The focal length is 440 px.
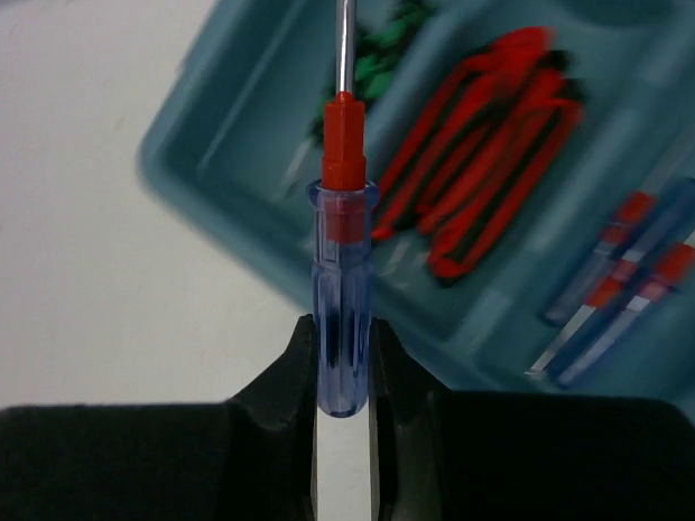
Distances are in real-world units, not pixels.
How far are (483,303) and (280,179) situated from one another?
0.609 feet

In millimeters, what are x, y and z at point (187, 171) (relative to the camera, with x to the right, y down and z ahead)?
(-111, -62, 306)

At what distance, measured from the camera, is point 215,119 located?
31.9 cm

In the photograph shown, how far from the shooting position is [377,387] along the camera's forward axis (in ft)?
0.307

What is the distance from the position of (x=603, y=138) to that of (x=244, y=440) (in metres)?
0.276

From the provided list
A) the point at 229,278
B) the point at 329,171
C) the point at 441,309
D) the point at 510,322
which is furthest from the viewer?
the point at 229,278

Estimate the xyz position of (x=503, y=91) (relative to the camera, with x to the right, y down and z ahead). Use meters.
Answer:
(0.101, -0.109, 0.282)

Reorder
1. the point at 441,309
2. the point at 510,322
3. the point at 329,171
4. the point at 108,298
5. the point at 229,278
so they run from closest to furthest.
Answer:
the point at 329,171
the point at 510,322
the point at 441,309
the point at 229,278
the point at 108,298

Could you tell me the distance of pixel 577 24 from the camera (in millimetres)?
302

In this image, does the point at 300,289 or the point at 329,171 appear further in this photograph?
the point at 300,289

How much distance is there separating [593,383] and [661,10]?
0.241m

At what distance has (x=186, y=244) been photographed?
0.393 meters

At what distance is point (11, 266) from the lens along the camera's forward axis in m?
0.448

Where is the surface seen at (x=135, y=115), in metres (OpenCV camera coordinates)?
(-0.201, -0.137, 0.415)

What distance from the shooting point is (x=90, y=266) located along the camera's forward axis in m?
0.421

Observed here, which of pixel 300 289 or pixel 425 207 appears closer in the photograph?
pixel 300 289

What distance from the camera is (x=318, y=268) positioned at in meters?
0.131

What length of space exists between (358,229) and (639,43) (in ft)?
0.932

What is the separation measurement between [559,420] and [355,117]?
9.8 cm

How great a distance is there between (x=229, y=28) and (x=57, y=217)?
276 millimetres

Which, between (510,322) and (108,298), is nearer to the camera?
(510,322)

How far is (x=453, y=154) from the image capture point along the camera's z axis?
29.3 centimetres

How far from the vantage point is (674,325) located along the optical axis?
0.276m
